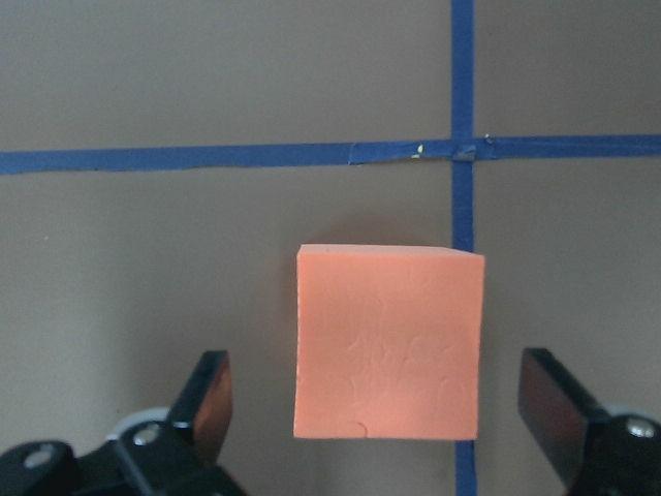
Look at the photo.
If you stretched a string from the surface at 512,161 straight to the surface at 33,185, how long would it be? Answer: 0.211 m
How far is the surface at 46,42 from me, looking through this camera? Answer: 0.207 m
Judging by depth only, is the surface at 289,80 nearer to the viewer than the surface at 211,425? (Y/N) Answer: N
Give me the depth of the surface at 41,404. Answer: 0.215 m
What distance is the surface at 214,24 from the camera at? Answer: 0.209 m
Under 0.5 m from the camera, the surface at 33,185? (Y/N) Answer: Y
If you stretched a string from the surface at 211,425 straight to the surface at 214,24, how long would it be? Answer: 0.167 m
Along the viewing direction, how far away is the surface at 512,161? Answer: 0.215 m
